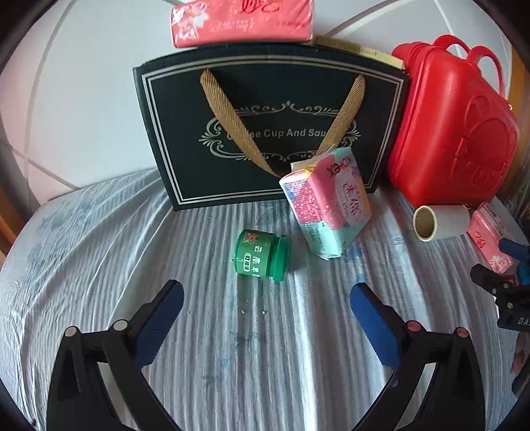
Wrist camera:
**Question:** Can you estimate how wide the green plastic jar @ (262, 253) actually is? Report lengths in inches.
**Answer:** Roughly 1.8 in.

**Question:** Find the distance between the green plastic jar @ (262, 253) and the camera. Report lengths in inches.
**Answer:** Roughly 6.3 in.

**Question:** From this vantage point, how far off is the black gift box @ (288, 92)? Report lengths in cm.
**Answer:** Roughly 15.4 cm.

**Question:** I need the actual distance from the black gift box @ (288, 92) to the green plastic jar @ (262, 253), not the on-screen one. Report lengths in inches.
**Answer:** Roughly 5.7 in.

